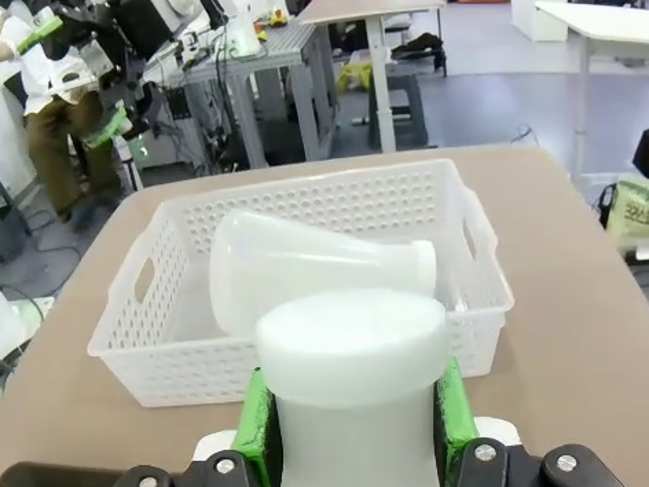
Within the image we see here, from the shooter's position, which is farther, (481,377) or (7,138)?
(7,138)

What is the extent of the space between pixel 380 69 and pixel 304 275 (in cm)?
194.1

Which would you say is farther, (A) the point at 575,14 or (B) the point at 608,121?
(B) the point at 608,121

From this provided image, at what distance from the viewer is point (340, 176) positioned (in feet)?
1.517

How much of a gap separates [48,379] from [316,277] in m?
0.276

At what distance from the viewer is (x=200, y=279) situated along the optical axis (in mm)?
492

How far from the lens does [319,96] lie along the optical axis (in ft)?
8.787

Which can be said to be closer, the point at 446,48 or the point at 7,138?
the point at 7,138

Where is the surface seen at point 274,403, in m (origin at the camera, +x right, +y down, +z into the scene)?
(-0.014, 0.043, 0.130)

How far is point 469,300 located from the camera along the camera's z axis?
382 millimetres

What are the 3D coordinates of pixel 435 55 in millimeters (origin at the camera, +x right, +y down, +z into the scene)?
(918, -1604, 3972)

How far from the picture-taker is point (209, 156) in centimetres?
245.9

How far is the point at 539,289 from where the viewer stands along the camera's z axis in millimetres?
405

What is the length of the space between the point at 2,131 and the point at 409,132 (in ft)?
9.265

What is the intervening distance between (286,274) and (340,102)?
3.314m

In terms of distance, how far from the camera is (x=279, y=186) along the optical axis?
1.545 feet

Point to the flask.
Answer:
(305, 267)

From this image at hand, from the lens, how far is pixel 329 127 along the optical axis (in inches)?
110.89
